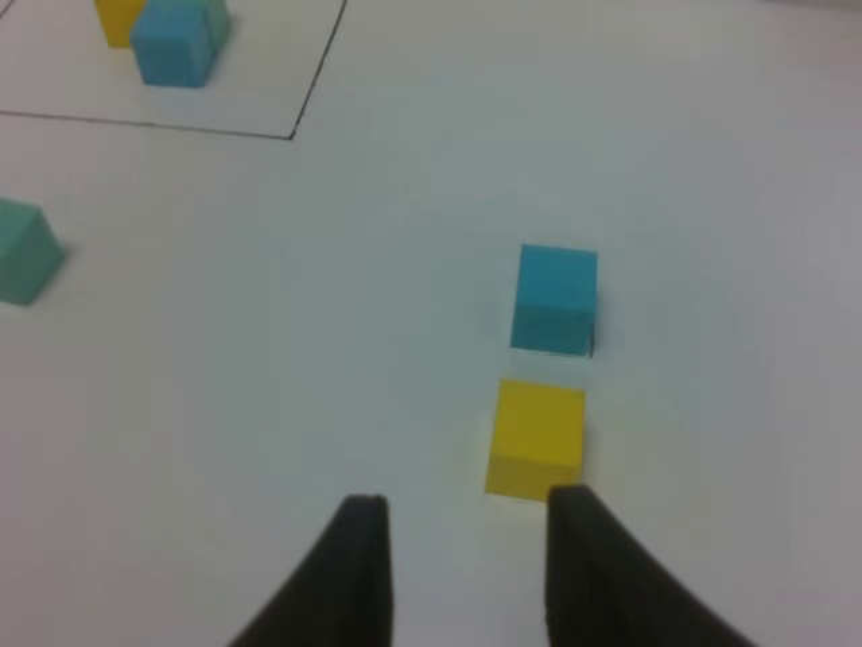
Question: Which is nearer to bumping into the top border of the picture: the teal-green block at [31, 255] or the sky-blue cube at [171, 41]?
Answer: the sky-blue cube

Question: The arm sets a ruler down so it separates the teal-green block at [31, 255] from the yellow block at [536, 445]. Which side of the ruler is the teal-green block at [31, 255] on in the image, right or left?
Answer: left

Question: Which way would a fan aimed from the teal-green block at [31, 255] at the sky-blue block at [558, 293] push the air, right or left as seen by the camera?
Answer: right

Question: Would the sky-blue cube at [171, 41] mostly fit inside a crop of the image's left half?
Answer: yes

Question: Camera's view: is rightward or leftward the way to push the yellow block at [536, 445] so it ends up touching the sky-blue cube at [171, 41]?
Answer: leftward

